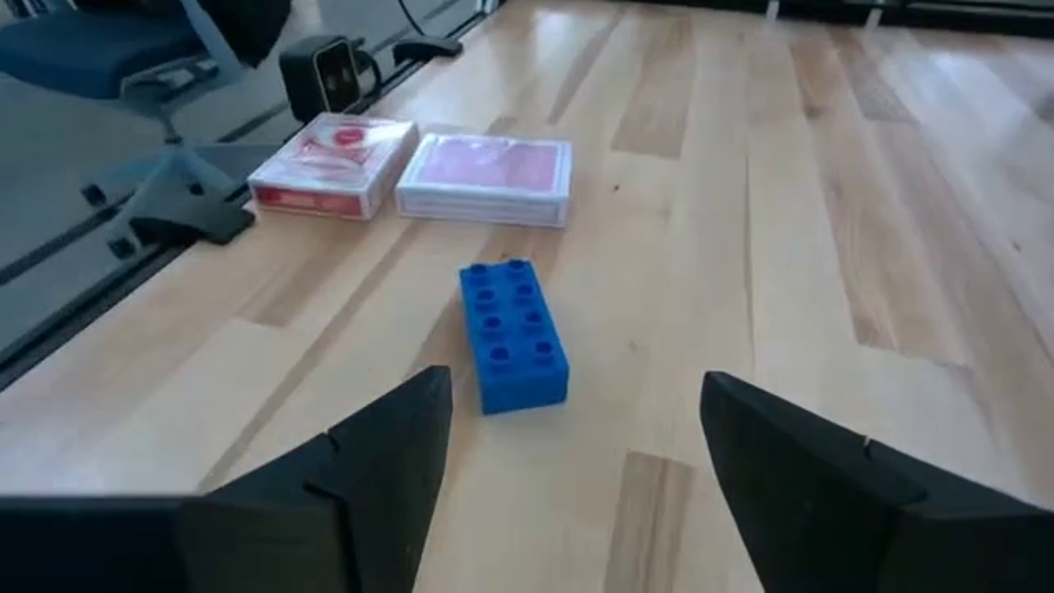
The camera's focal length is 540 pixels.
**Question:** To grasp the brick, what opening width is needed? Answer in centimeters.
**Answer:** 3.2 cm.

**Question:** the depth at the brick? Answer in centimeters.
**Answer:** 20.1 cm.

